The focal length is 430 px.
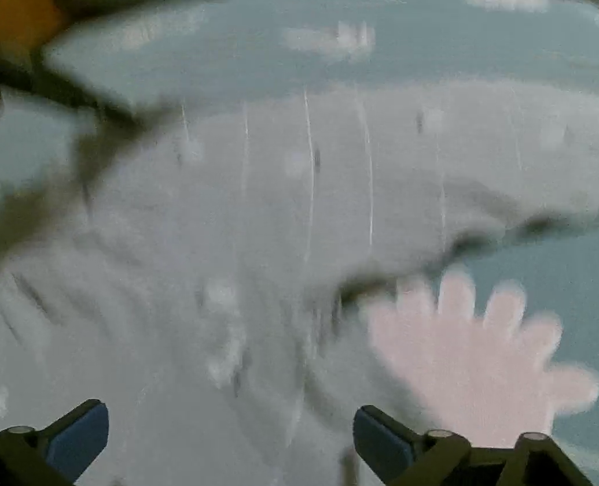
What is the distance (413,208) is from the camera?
9.61 inches

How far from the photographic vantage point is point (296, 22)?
1.625 ft

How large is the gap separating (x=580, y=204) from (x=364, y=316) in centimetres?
15.7

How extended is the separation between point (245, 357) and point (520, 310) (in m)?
0.14

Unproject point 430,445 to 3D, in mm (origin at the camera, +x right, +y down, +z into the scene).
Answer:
(31, 44, 85)

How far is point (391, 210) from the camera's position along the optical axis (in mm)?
246

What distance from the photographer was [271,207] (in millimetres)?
266

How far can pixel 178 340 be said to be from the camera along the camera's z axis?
0.693 feet

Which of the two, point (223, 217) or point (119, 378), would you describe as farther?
point (223, 217)

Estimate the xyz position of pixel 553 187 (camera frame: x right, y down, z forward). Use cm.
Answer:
(16.1, -4.0, 23.7)

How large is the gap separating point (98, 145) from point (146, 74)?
161 millimetres

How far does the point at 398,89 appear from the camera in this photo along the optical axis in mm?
339

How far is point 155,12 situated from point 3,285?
2.144 ft

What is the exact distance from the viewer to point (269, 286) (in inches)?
8.80

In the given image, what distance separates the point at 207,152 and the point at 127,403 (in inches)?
7.82

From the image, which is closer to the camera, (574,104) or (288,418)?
(288,418)

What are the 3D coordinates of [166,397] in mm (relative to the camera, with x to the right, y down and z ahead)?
(-63, 74, 191)

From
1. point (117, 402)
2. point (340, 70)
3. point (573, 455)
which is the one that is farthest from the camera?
point (340, 70)

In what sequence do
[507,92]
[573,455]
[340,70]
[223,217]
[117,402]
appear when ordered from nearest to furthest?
[573,455], [117,402], [223,217], [507,92], [340,70]

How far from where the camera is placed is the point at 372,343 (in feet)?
0.64

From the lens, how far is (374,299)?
0.21 metres

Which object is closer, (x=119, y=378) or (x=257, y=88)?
(x=119, y=378)

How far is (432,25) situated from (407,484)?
486mm
